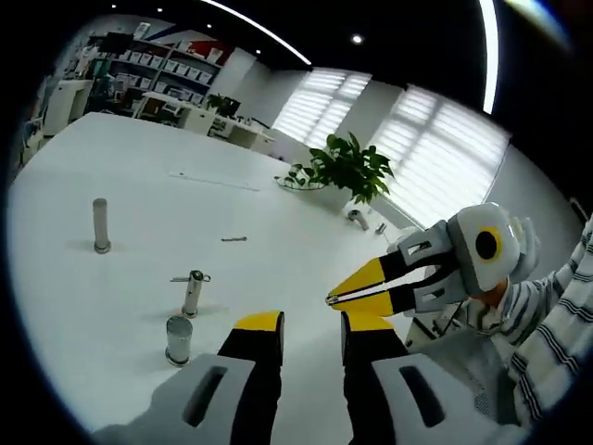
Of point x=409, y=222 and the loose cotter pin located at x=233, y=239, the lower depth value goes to the loose cotter pin located at x=233, y=239.
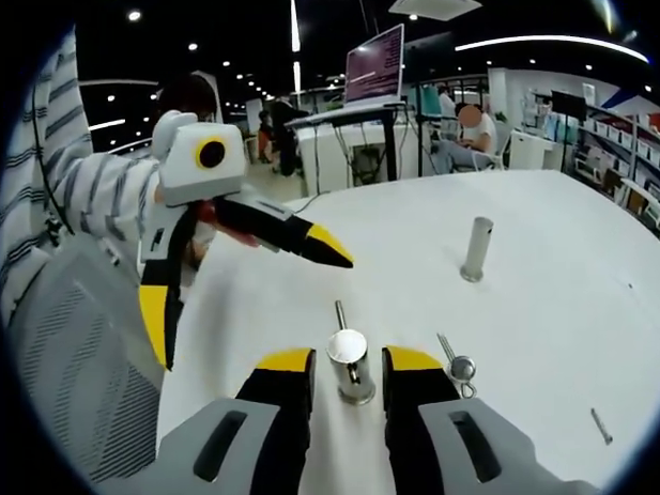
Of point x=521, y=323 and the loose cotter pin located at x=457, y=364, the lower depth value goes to the loose cotter pin located at x=457, y=364.
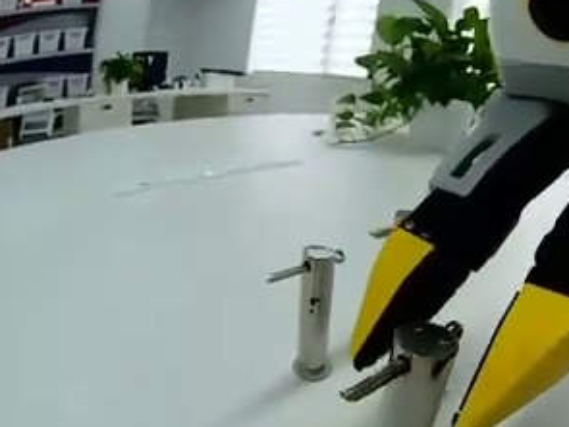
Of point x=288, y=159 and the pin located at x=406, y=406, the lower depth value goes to the pin located at x=406, y=406.
